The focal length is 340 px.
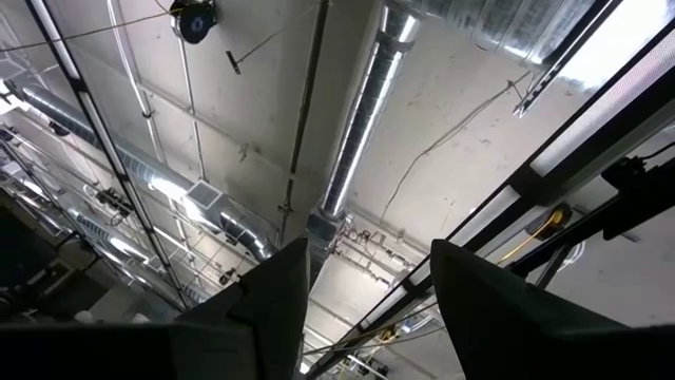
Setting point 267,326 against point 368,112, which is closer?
point 267,326

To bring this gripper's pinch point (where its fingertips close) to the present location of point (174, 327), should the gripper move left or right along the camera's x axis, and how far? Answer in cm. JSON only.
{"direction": "left", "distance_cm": 2.8}

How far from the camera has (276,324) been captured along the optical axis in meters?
0.069

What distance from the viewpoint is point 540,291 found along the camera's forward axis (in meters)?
0.070

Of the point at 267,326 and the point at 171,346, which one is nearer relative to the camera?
the point at 171,346

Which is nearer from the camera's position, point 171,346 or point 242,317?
point 171,346

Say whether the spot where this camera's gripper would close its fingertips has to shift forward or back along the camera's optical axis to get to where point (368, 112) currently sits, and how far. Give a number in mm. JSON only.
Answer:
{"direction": "forward", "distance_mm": 1884}

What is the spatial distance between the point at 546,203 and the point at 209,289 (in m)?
5.694

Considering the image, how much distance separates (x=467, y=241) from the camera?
1.758 metres

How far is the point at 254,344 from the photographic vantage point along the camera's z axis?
0.058m

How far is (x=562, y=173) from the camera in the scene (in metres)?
1.197

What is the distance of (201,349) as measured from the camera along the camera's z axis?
41 millimetres

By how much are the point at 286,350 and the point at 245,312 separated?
0.88 inches

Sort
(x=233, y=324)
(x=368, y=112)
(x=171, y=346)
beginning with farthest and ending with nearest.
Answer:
1. (x=368, y=112)
2. (x=233, y=324)
3. (x=171, y=346)

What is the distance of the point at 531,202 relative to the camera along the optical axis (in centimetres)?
137.4

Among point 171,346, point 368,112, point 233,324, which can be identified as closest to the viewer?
point 171,346

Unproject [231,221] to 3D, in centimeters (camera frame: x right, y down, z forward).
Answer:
(-117.5, 30.0, 367.9)

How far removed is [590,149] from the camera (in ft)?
3.533

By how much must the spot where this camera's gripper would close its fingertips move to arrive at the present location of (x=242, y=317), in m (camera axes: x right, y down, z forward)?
(-0.027, 0.003, -0.050)

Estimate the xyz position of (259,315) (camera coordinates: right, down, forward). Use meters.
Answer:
(-0.015, 0.022, 0.062)

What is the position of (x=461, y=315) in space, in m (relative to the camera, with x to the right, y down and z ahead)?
(0.030, 0.030, 0.084)

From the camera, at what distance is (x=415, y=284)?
215.2 cm

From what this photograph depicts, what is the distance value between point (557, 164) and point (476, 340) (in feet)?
4.412

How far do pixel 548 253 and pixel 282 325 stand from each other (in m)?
0.967

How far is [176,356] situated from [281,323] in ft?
0.127

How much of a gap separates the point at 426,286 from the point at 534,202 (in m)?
0.924

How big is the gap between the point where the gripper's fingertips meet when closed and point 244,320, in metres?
0.058
